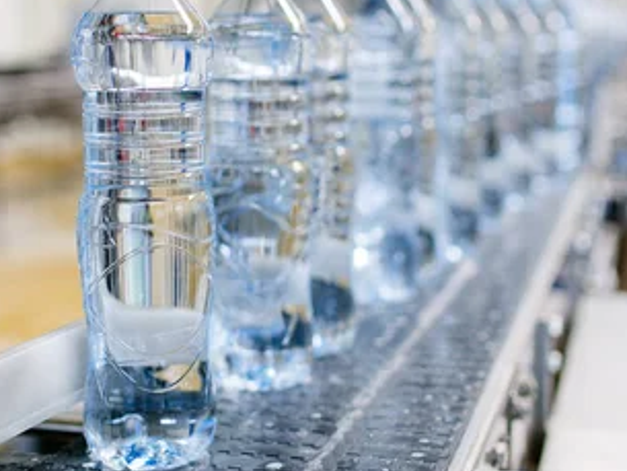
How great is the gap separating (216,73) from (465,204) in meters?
0.79

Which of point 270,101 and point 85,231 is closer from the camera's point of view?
point 85,231

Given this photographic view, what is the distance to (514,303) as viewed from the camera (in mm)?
1548

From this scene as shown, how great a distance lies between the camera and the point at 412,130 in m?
1.65

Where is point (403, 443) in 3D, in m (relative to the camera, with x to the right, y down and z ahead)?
(0.08, 0.19, 1.03)

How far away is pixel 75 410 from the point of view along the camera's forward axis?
3.65 feet

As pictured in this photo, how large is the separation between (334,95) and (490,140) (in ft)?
3.12

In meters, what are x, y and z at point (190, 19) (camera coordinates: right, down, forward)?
(-0.11, -0.20, 1.04)

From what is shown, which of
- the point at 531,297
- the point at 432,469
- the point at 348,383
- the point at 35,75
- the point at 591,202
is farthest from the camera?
the point at 35,75

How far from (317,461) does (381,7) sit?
79cm

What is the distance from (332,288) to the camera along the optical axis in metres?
1.33

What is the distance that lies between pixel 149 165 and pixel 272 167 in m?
0.25

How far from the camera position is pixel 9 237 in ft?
21.3

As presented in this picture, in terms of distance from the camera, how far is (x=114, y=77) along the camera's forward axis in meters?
1.06

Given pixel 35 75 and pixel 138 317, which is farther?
pixel 35 75

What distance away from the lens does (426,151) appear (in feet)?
5.63

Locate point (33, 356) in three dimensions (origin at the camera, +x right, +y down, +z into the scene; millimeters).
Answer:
(-253, 109, 1034)

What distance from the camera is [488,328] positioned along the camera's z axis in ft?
4.66

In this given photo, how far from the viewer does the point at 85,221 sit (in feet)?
3.34

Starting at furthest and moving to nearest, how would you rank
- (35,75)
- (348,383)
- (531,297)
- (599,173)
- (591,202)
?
1. (35,75)
2. (599,173)
3. (591,202)
4. (531,297)
5. (348,383)

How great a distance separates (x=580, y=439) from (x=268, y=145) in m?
0.52

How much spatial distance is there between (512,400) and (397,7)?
604 mm

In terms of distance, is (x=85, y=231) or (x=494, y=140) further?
(x=494, y=140)
